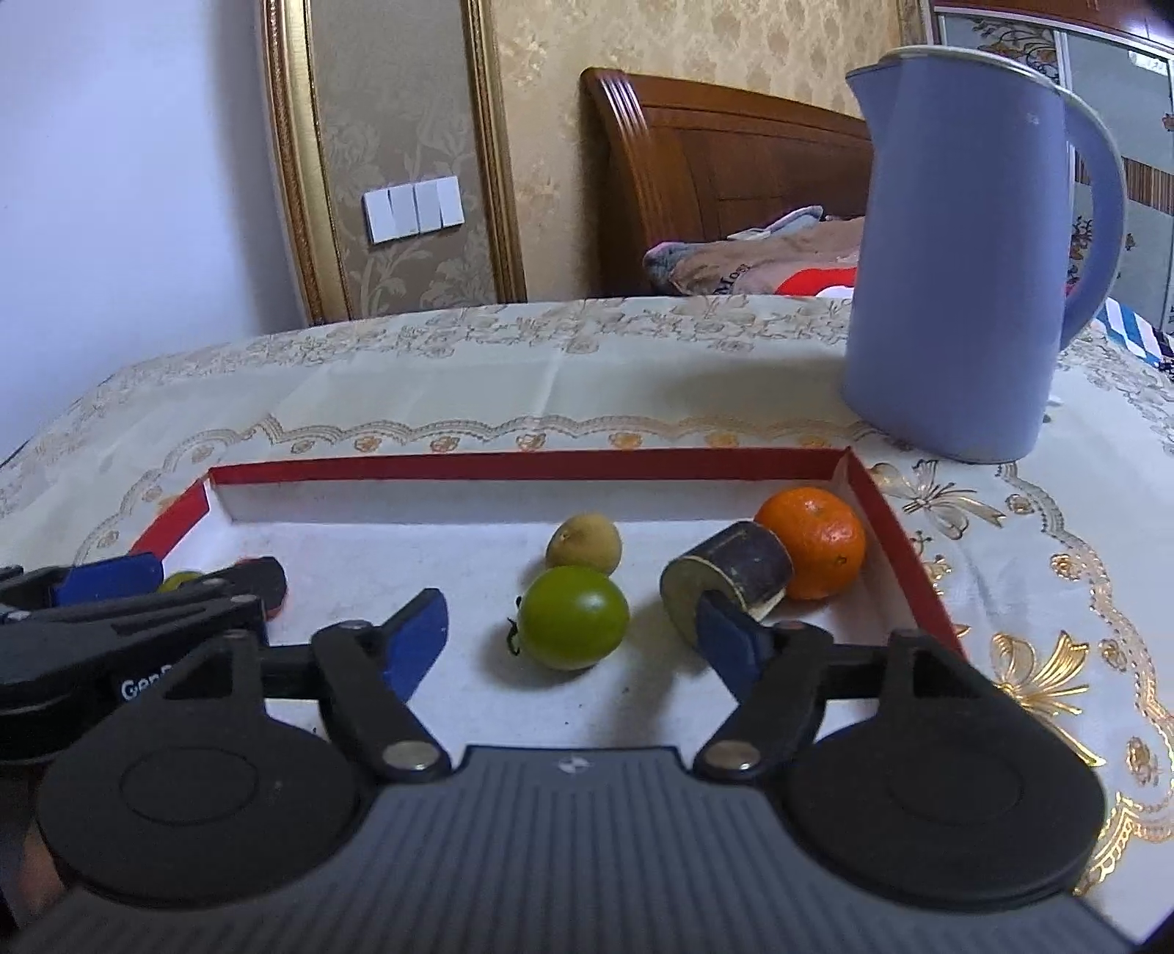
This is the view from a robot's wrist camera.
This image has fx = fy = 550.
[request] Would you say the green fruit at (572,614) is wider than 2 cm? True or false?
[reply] True.
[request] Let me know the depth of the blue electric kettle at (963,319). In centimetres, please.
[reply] 23.3 cm.
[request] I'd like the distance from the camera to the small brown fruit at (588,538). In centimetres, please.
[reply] 19.7 cm.
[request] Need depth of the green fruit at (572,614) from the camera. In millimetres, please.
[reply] 164 mm.
